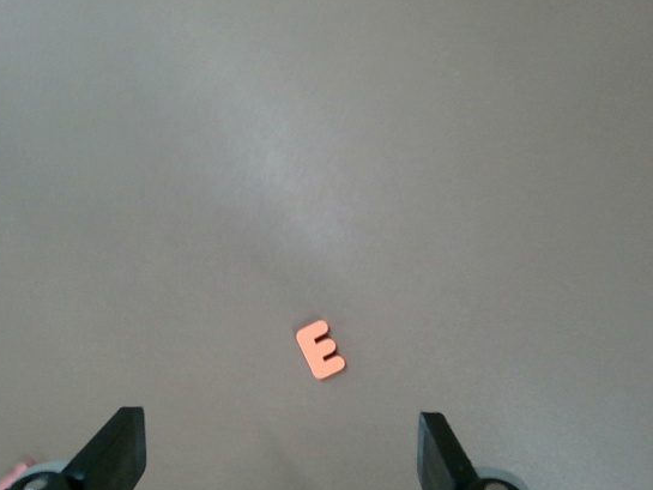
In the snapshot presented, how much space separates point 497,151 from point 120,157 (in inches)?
9.81

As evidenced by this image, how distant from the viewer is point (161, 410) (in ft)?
0.943

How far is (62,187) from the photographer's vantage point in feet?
1.035

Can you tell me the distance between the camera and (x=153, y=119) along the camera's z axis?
317mm

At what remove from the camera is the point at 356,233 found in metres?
0.294

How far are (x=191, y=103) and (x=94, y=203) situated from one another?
9.5 centimetres

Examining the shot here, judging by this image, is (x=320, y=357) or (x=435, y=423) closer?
(x=435, y=423)

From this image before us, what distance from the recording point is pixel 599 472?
263mm

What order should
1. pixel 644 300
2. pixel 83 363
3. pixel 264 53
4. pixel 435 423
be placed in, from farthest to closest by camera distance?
pixel 264 53 > pixel 83 363 > pixel 644 300 > pixel 435 423

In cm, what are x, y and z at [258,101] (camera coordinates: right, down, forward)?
(-4.6, -9.6, 31.2)

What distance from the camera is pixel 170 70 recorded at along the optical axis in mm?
321

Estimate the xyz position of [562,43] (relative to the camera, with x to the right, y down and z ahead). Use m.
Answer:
(0.149, -0.127, 0.301)

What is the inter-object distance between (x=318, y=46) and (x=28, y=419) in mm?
314

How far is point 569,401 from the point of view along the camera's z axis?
269 mm

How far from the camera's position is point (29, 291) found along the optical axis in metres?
0.306

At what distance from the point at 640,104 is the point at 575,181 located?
0.062 m

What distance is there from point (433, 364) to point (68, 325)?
0.237 meters

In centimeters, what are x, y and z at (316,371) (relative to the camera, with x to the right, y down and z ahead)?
(-0.6, 7.6, 27.6)

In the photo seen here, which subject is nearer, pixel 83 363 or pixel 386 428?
pixel 386 428

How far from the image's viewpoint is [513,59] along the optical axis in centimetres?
30.2

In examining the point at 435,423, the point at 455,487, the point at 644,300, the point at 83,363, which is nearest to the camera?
the point at 455,487

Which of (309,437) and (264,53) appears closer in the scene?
(309,437)

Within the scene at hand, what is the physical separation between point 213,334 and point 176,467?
0.085 m
